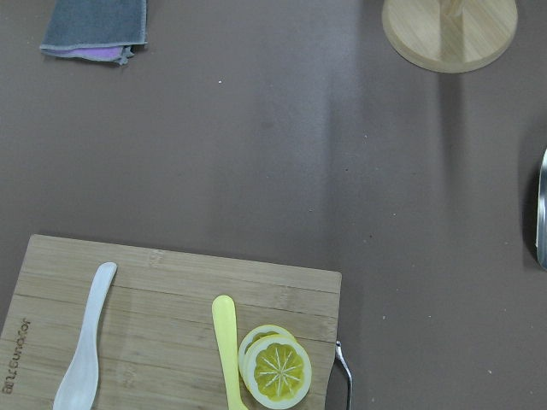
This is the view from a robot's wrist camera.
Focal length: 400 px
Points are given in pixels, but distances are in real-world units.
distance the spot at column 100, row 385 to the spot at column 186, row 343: 9.0 centimeters
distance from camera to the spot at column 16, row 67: 50.4 centimeters
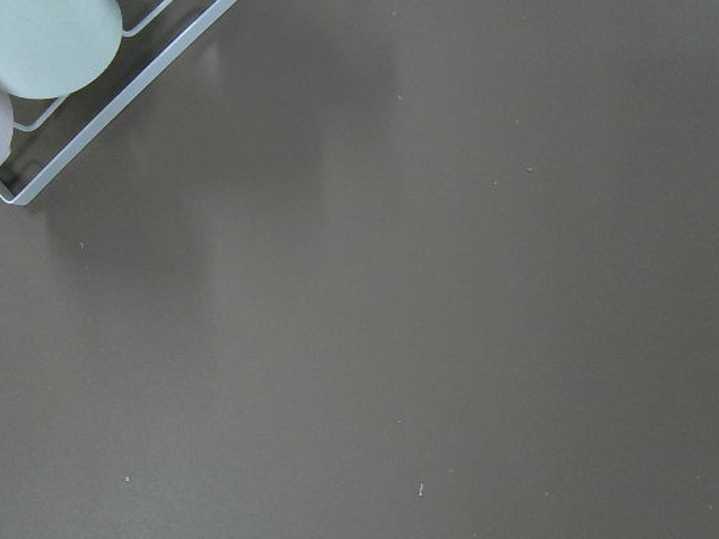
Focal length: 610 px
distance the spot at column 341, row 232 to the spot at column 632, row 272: 17.9 centimeters
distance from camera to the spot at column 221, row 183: 39.0 centimeters
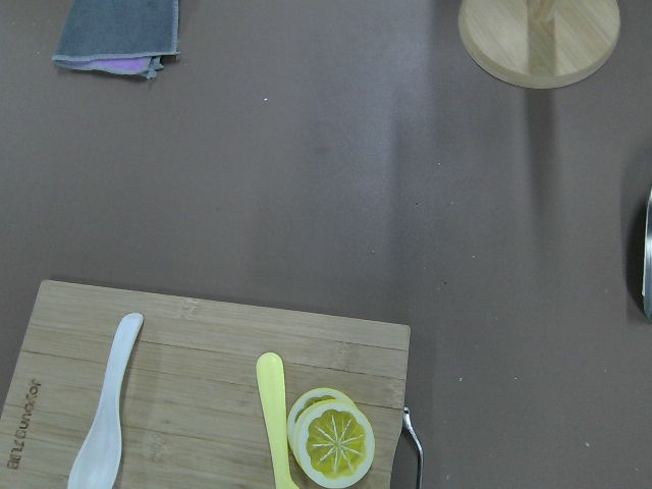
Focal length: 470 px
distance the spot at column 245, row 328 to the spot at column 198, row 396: 6.5 centimeters
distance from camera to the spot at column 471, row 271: 40.4 centimeters
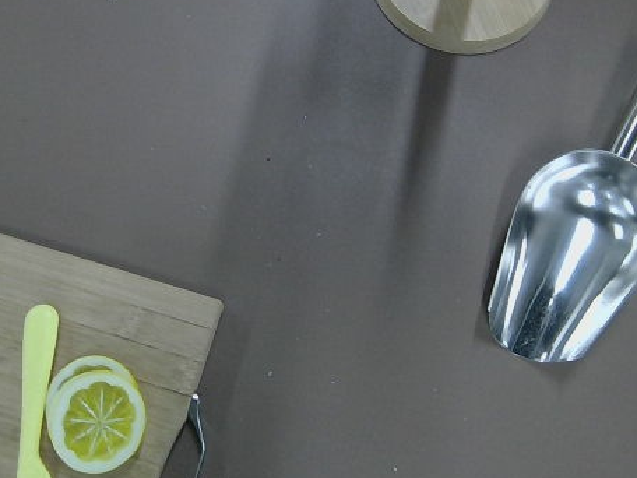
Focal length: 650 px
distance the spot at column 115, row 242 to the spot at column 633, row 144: 37.1 centimeters
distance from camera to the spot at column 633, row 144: 45.3 centimeters
